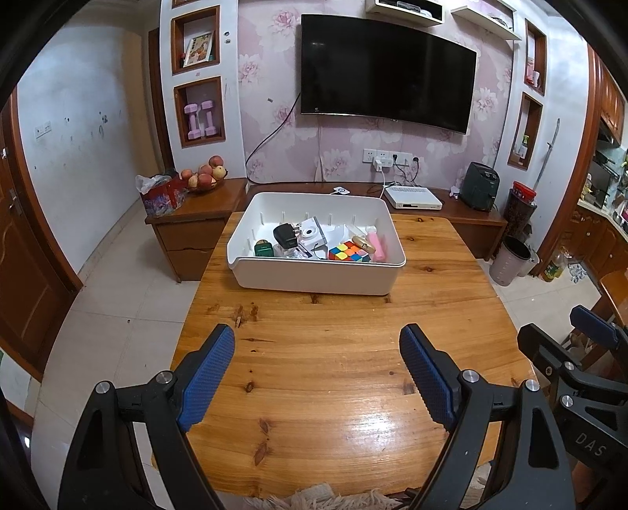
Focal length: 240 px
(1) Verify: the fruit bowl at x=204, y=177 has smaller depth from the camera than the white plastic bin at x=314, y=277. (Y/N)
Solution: N.
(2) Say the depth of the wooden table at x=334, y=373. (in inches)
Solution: 12.6 in.
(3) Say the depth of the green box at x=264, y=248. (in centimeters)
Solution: 47.0 cm.
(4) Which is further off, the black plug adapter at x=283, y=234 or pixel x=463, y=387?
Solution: The black plug adapter at x=283, y=234.
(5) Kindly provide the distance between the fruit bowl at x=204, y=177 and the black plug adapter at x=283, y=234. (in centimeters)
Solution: 87.3 cm.
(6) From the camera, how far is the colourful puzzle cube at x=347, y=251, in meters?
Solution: 0.442 m.
